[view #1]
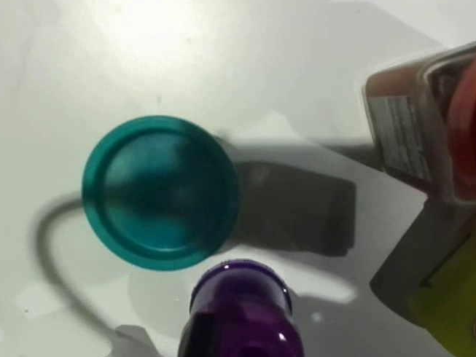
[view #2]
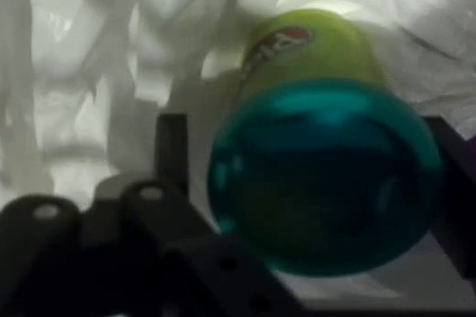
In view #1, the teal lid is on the left.
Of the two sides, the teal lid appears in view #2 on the right.
